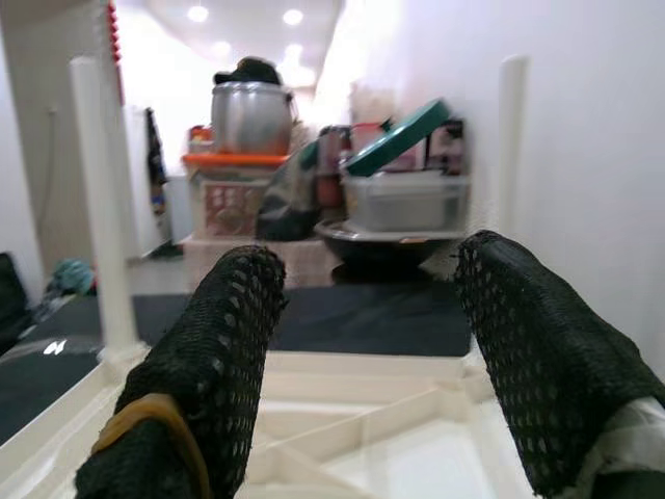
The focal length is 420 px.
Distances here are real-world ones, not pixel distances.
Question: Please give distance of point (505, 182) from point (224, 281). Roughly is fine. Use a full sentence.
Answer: In the real scene, point (505, 182) and point (224, 281) are separated by 0.41 meters, point to point.

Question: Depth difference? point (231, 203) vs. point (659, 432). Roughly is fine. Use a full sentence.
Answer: The distance from the camera to point (231, 203) minus the distance to point (659, 432) comes out to 1.19 meters.

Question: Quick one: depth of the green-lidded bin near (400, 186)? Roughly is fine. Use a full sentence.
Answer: The green-lidded bin near (400, 186) lies at roughly 0.90 meters from the camera.

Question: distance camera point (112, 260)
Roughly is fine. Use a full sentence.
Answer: The depth of point (112, 260) is 0.51 meters.

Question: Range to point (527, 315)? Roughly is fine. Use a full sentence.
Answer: Point (527, 315) sits 0.07 meters from the camera.

